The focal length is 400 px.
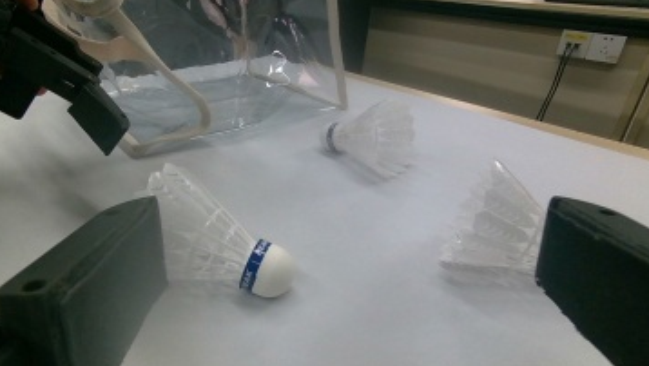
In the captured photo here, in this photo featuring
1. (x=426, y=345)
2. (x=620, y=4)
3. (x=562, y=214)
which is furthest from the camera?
(x=620, y=4)

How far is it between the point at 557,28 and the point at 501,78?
0.227 metres

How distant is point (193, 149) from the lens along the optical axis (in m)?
0.349

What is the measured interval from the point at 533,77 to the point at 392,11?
2.001 feet

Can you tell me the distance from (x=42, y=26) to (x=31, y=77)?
4.2 centimetres

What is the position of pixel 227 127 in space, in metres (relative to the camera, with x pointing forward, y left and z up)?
(0.387, 0.096, 0.055)

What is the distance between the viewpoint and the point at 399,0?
157.0 cm

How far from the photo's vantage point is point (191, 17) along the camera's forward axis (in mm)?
332

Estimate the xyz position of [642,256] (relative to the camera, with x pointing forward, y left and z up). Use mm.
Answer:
(70, -56, -13)

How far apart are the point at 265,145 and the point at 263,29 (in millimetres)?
122

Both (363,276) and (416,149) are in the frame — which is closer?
(363,276)

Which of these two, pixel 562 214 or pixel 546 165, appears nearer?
pixel 562 214

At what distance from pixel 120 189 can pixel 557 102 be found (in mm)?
1419

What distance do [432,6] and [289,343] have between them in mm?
1566

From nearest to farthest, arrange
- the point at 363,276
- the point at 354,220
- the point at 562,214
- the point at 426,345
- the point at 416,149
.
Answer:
the point at 562,214, the point at 426,345, the point at 363,276, the point at 354,220, the point at 416,149

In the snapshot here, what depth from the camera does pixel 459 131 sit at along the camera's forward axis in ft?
1.372

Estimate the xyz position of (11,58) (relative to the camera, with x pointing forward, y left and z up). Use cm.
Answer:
(20.4, 16.7, 6.6)

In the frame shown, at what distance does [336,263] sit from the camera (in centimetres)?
22.2

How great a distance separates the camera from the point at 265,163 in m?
0.329

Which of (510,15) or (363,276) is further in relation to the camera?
(510,15)

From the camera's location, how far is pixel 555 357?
17.3 centimetres

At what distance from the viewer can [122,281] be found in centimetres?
6.3

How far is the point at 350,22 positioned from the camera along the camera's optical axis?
1.343 m
